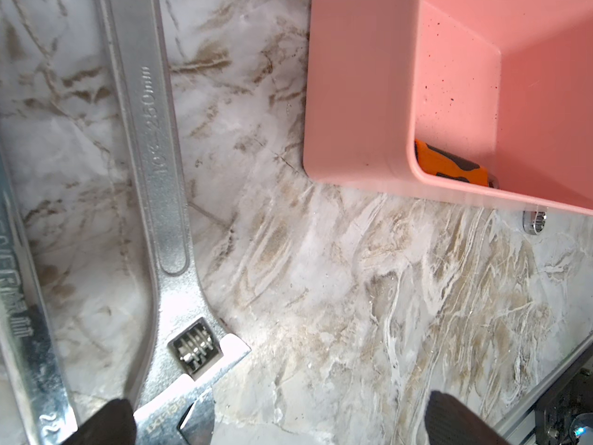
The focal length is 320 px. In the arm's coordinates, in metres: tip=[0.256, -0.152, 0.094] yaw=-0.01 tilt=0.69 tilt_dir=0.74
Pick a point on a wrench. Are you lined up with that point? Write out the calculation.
Wrench: at (194, 350)
Spot straight below the gripper: (208, 339)
Offset right in the picture ≈ -0.007 m
Offset up in the picture ≈ -0.004 m
Picture right, in the arm's axes = (cos(yaw), sin(yaw)) = (cos(-0.01), sin(-0.01)) = (1.000, -0.010)
Picture up, in the arm's axes = (-sin(yaw), cos(yaw)) = (0.010, 1.000)
Move = offset right × picture right + offset up × picture up = -0.007 × (1.000, -0.010) + (-0.004) × (0.010, 1.000) = (-0.007, -0.004) m
New position = tip + move = (0.256, -0.152) + (-0.007, -0.004) = (0.249, -0.156) m
Distance to move = √((-0.007)² + (-0.004)²) = 0.008 m
Lined up (within 0.02 m)? 0.008 < 0.02, so yes
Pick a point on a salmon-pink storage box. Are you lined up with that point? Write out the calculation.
Salmon-pink storage box: at (469, 51)
Spot straight below the gripper: (208, 339)
Offset right in the picture ≈ 0.224 m
Offset up in the picture ≈ 0.187 m
Picture right, in the arm's axes = (cos(yaw), sin(yaw)) = (cos(-0.01), sin(-0.01)) = (1.000, -0.010)
Picture up, in the arm's axes = (-sin(yaw), cos(yaw)) = (0.010, 1.000)
Move = offset right × picture right + offset up × picture up = 0.224 × (1.000, -0.010) + 0.187 × (0.010, 1.000) = (0.226, 0.185) m
New position = tip + move = (0.256, -0.152) + (0.226, 0.185) = (0.482, 0.033) m
Distance to move = √(0.226² + 0.185²) = 0.292 m
Lined up (within 0.02 m)? 0.292 ≥ 0.02, so no
